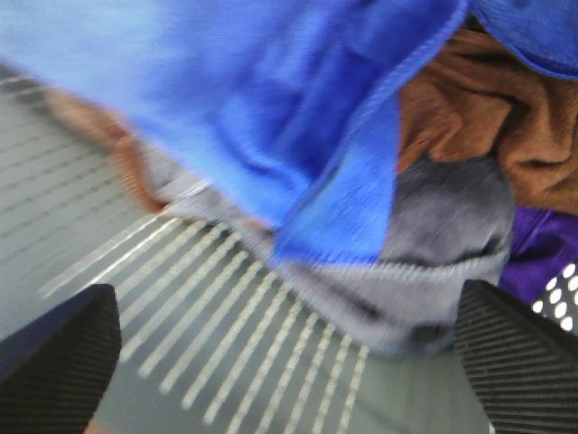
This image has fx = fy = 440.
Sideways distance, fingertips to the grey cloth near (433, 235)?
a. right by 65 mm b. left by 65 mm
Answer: a
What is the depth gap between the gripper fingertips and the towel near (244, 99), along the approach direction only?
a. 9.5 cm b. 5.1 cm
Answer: a
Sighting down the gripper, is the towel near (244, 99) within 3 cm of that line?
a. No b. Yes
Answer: a
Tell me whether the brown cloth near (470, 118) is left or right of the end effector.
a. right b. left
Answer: a
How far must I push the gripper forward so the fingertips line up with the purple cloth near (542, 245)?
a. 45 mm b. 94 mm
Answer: b
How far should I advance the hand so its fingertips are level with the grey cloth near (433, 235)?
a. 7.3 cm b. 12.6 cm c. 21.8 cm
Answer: a
